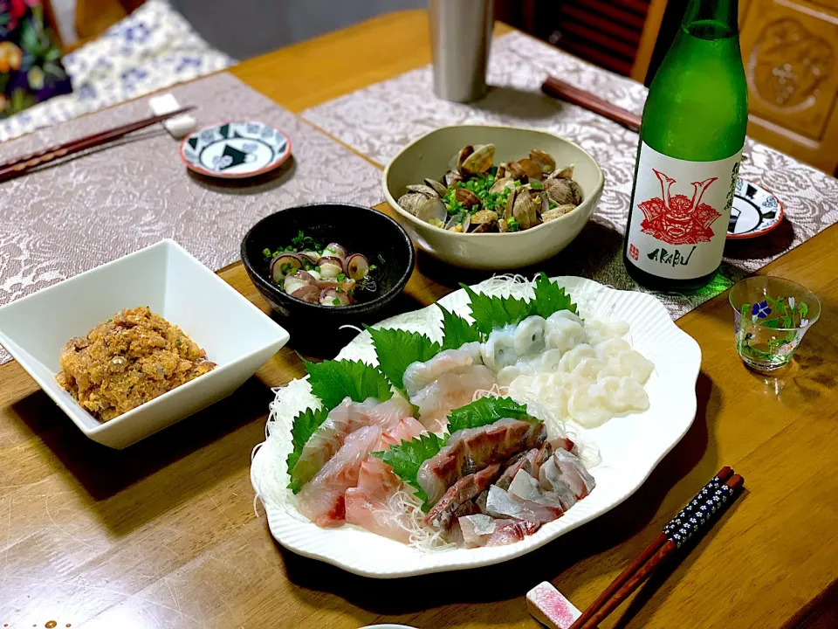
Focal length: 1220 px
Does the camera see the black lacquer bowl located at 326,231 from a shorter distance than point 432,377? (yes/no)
No

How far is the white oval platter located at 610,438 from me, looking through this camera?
76.8 centimeters

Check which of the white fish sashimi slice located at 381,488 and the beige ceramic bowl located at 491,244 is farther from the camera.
The beige ceramic bowl

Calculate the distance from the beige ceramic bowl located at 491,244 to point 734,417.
20.8 centimeters

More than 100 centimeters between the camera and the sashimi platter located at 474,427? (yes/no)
No

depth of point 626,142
110.2 centimeters

